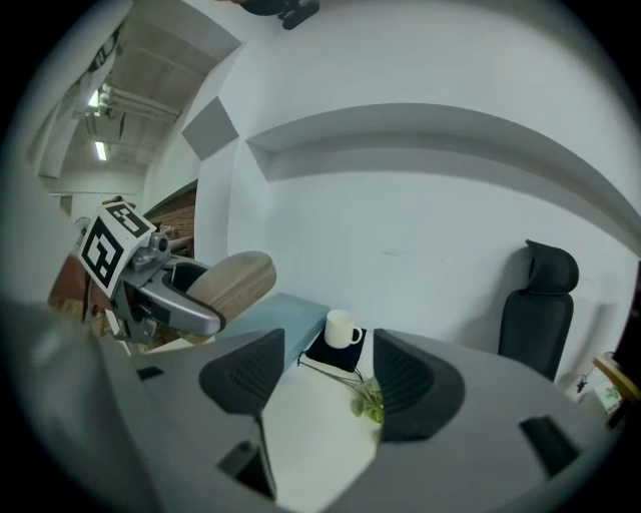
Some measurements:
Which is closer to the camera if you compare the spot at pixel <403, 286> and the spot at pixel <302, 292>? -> The spot at pixel <403, 286>
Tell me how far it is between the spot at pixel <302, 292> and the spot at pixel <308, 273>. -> ~9 centimeters
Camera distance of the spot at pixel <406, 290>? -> ~49 centimeters
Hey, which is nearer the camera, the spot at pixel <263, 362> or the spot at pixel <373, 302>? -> The spot at pixel <263, 362>
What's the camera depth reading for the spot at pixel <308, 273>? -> ~63 centimeters
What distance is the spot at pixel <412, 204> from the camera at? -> ~46 centimeters
